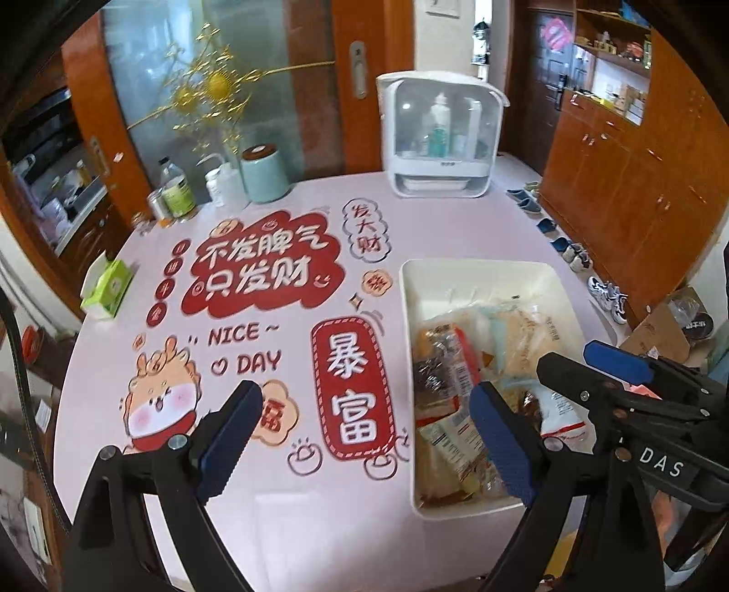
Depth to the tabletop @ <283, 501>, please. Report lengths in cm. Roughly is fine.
Close to 27 cm.

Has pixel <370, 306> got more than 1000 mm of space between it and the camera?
no

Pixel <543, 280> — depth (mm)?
Somewhere near 375 mm.

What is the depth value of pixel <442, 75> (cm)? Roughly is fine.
Estimated at 41 cm.

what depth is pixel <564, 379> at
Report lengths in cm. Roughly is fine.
The camera is 11 cm from pixel <564, 379>.

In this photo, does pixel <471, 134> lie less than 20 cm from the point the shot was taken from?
no

